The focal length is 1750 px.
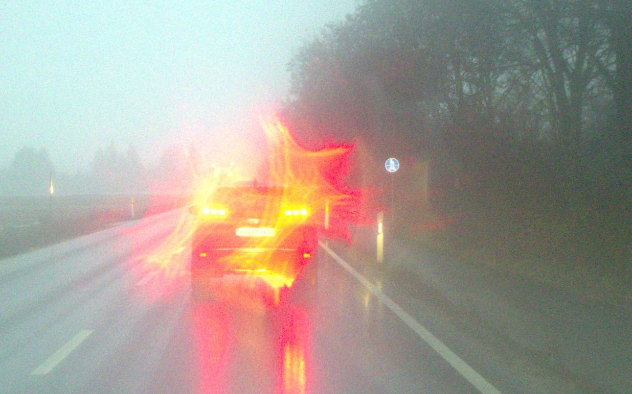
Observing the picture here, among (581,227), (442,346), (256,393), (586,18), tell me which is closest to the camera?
(442,346)

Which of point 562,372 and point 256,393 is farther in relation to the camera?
point 256,393

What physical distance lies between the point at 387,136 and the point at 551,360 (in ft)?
200

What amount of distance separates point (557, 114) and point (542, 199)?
2.14 metres

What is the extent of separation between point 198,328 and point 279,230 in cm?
167

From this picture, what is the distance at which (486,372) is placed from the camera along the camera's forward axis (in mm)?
14164

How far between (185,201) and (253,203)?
35.1 inches

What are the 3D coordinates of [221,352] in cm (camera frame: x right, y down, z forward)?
(-125, 205, 2310)

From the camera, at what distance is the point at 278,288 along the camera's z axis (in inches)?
912

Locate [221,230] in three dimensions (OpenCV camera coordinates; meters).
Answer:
(-1.25, 0.44, 22.99)

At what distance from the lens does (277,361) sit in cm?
2297

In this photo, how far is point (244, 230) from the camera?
22.9 meters

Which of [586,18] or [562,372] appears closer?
[562,372]

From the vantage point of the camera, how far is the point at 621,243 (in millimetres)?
29625

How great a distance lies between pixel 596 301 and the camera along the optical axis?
2749cm

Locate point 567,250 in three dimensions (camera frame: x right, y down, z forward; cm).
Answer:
(532, 114, 3722)

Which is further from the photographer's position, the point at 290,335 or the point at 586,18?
the point at 586,18

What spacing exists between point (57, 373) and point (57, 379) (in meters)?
0.14

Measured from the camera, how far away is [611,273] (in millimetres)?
31442

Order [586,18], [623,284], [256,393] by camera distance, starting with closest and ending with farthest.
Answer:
[256,393] < [623,284] < [586,18]

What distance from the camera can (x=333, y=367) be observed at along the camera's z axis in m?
23.0

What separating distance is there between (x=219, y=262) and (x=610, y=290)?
7517mm

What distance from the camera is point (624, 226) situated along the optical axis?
2950 centimetres
